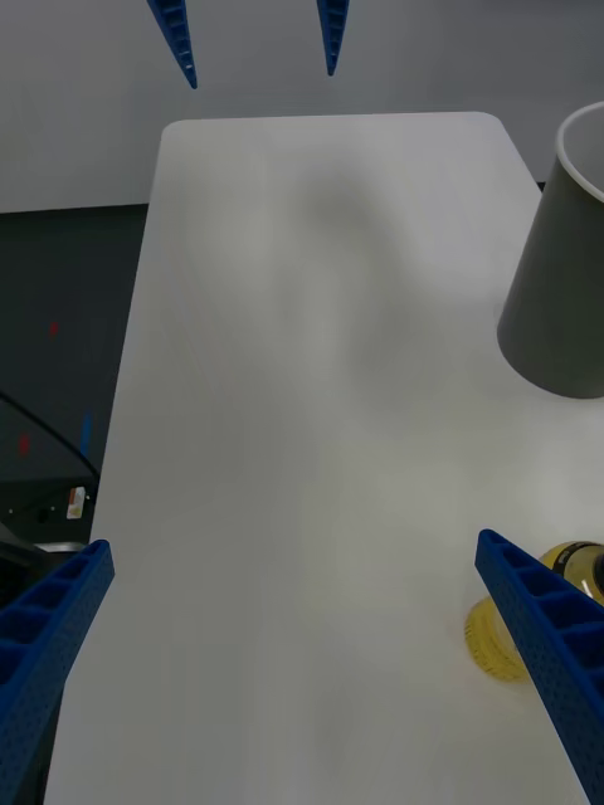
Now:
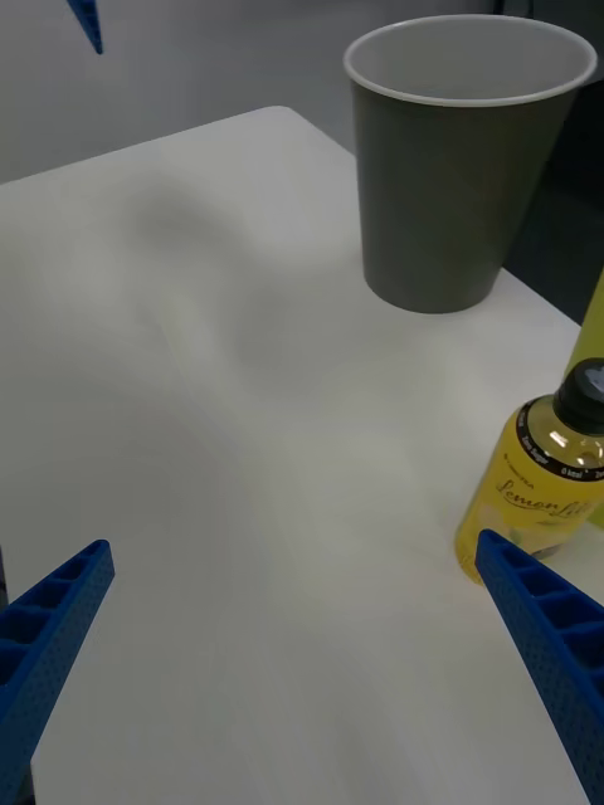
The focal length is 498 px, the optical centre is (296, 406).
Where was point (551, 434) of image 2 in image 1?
[583, 582]
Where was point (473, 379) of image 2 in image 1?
[560, 474]
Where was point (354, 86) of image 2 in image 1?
[557, 164]
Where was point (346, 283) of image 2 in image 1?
[479, 332]
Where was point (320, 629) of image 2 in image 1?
[324, 633]
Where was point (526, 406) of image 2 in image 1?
[575, 547]
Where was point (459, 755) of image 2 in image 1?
[394, 790]
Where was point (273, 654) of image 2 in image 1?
[279, 635]
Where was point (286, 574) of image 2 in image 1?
[316, 575]
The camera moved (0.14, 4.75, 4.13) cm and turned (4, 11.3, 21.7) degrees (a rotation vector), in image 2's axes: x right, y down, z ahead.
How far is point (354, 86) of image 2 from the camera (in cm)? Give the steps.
Match in image 1: (557, 164)
Lens distortion: too large to triangulate
Estimated depth ≈ 42.7 cm
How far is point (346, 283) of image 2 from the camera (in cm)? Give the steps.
Match in image 1: (479, 332)
Lens distortion: small
With the camera's turn undone = (479, 332) rotated by (-4, -11.3, -21.7) degrees = (343, 328)
Parallax in y = 328 - 283 = 45 px
Pixels from centre = 328 - 406 = -78 px
Depth = (focal length × move down - pixels from centre × move ahead) / parallax = (498 × 4.75 - (-78) × 4.13) / 45 = (2365.5 - (-322.14)) / 45 = 2687.64 / 45 = 59.7 cm
